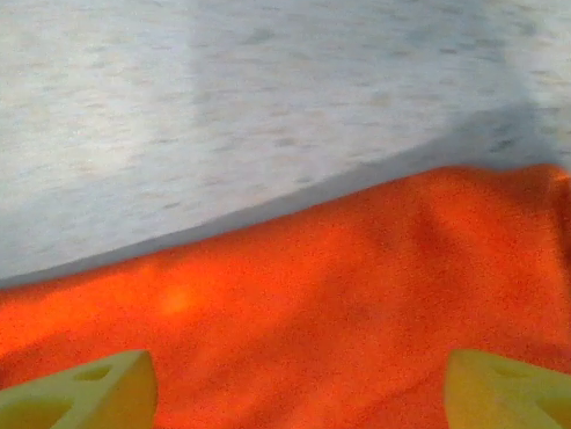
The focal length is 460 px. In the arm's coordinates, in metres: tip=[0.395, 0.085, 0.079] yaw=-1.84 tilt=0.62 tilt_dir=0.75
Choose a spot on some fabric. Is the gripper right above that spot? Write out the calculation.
Fabric: pixel (299, 333)
Spot straight below the gripper: (411, 275)
Error right in the image ≈ -0.048 m
Error up in the image ≈ -0.033 m
Image right, in the arm's axes = (cos(yaw), sin(yaw)) = (cos(-1.84), sin(-1.84)) = (-0.266, -0.964)
Image up, in the arm's axes = (-sin(yaw), cos(yaw)) = (0.964, -0.266)
Move = error right * image right + error up * image up = -0.048 * (-0.266, -0.964) + (-0.033) * (0.964, -0.266) = (-0.019, 0.055) m
Target = tip + move = (0.395, 0.085) + (-0.019, 0.055) = (0.376, 0.140) m
Distance to move = sqrt((-0.019)^2 + 0.055^2) = 0.058 m
Lined up (within 0.02 m)? 0.058 >= 0.02, so no
